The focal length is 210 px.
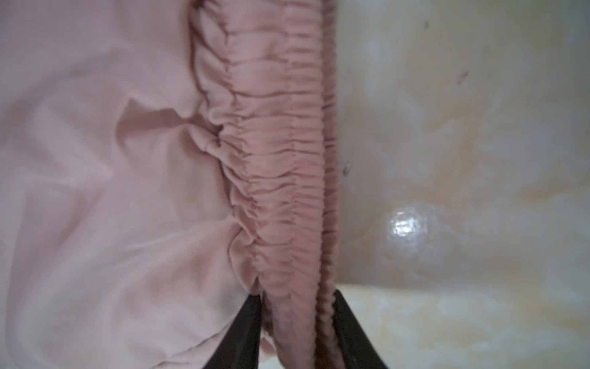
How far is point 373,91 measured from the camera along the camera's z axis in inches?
3.02

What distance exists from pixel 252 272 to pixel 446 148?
0.089m

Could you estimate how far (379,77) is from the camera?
0.246 feet

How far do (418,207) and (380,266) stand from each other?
0.032 metres

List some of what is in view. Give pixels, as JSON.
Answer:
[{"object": "gathered elastic", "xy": [280, 191]}]

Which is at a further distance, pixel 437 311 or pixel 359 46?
pixel 437 311

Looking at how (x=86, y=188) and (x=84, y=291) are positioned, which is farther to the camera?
(x=84, y=291)

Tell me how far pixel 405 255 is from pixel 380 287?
0.066 feet

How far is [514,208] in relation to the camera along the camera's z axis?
0.078 meters

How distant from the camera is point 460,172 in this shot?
78mm

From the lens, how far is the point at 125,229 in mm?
94

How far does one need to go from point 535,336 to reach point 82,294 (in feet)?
0.758

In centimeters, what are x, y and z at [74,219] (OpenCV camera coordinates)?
(-10.6, 1.6, 10.0)

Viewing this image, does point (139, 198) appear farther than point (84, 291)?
No

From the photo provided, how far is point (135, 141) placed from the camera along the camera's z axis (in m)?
0.079

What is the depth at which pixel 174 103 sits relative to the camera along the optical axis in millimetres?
73

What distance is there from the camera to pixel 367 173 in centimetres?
8.6

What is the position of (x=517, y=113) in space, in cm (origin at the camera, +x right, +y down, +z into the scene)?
(7.5, -2.2, 6.9)
